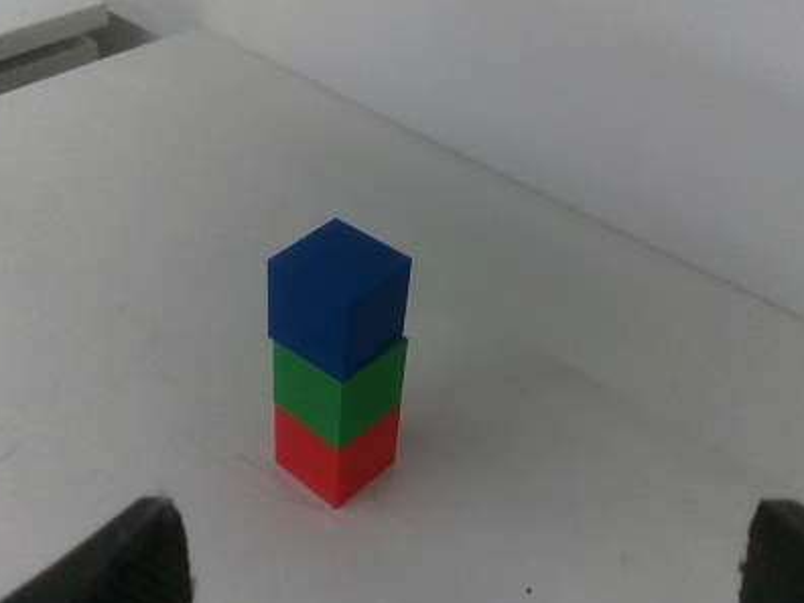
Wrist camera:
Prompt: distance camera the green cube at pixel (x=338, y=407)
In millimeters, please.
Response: About 469 mm from the camera.

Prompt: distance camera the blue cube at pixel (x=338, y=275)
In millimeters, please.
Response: About 434 mm from the camera.

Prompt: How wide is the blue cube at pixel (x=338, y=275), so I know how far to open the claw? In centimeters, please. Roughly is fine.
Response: Around 8 cm, I'd say.

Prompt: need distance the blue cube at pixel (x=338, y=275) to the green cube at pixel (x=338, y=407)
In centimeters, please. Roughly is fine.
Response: 7 cm

